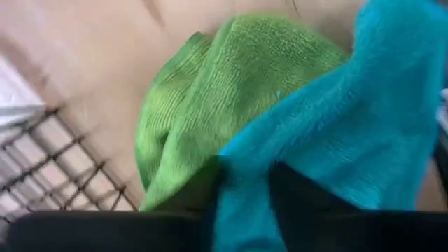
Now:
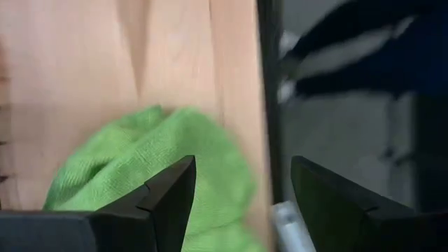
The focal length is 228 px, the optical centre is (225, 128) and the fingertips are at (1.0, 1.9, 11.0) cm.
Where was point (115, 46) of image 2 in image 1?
out of view
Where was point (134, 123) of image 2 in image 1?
[176, 71]
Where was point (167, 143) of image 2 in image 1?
[222, 89]
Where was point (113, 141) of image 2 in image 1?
[161, 107]
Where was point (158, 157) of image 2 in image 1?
[218, 111]
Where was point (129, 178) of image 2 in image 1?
[197, 143]
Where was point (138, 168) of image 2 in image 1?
[201, 130]
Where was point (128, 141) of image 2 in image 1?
[176, 101]
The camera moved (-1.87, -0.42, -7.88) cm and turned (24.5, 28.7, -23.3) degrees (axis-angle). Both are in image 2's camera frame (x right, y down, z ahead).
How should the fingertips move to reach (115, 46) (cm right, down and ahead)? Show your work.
In image 1: out of view, so can't triangulate
Depth ≈ 19.5 cm
Right of the camera = (x − centre x) × depth / focal length = (115 − 225) × 19.5 / 228 = -9.4 cm
Down from the camera = (y − centre y) × depth / focal length = (46 − 128) × 19.5 / 228 = -7.0 cm
Offset = (right, down, depth) − fingertips = (-9.4, -7.0, 19.5) − (1.0, 1.9, 11.0) = (-10.4, -8.9, 8.5) cm
Would the fingertips close on that exact spot? no
